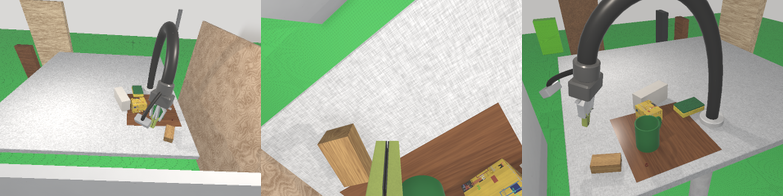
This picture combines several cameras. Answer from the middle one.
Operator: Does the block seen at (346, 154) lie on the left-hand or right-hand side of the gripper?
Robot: Left for the block seen at (346, 154).
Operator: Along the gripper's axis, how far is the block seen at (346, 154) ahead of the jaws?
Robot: The block seen at (346, 154) is 46 mm ahead.
